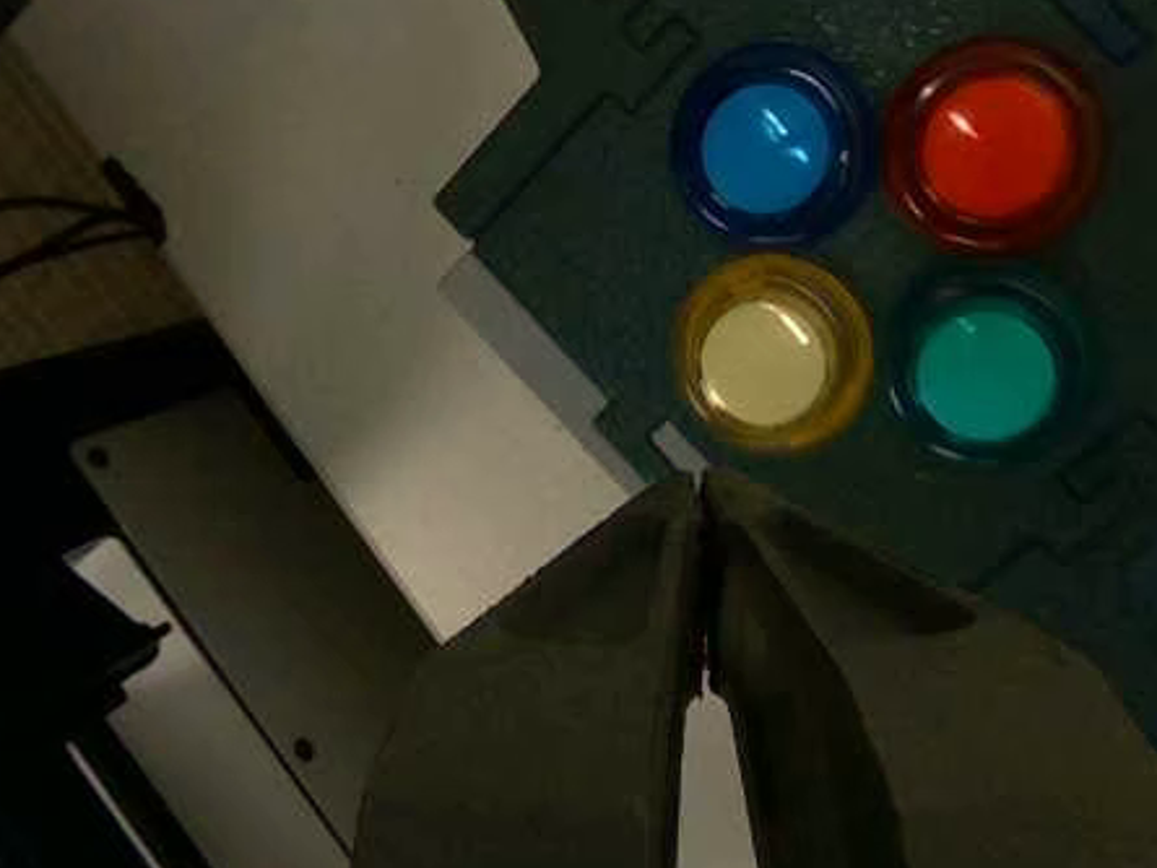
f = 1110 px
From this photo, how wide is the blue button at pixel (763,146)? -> 1.9cm wide.
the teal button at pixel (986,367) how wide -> Close to 2.0cm.
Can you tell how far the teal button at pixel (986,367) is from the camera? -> 16.2cm, roughly.
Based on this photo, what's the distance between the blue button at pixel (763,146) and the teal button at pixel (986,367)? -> Just about 4.6cm.
